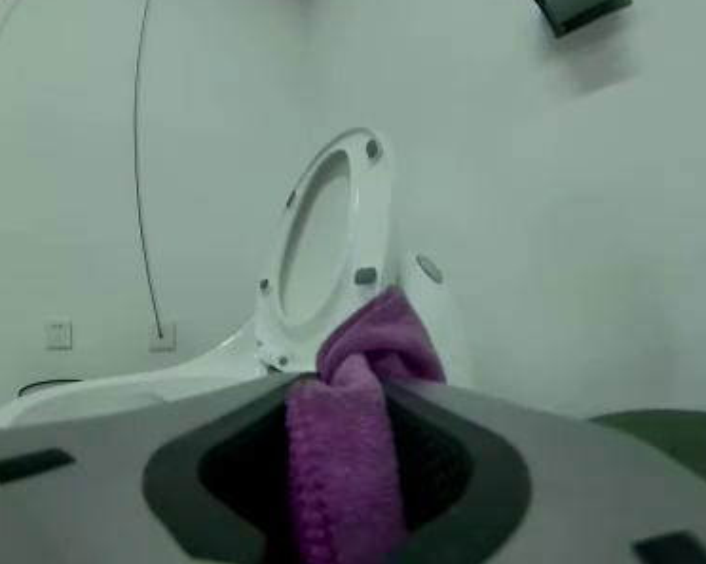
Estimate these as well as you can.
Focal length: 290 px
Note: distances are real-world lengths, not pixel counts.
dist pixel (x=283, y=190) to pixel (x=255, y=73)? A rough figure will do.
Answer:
59 cm.
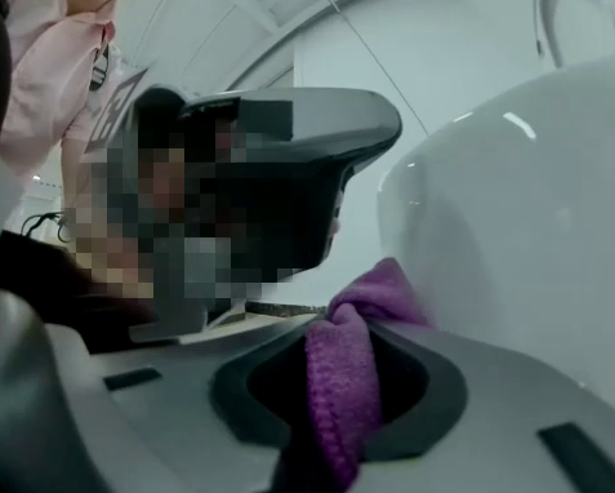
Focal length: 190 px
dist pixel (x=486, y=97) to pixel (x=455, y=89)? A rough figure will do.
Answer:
17 cm.
